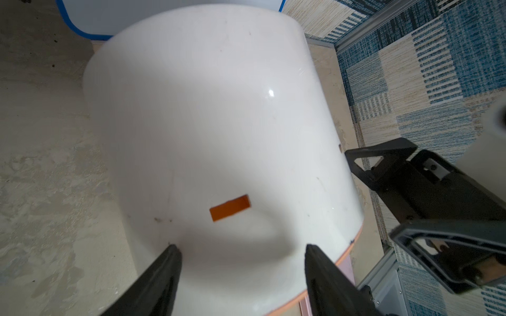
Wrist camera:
The z-distance from the camera to the small orange strip is 9.3 centimeters.
The side-to-side move that centers the gripper on the small orange strip is 0.8 centimeters left.
To be aimed dead at the small orange strip, I should move in my camera view up.
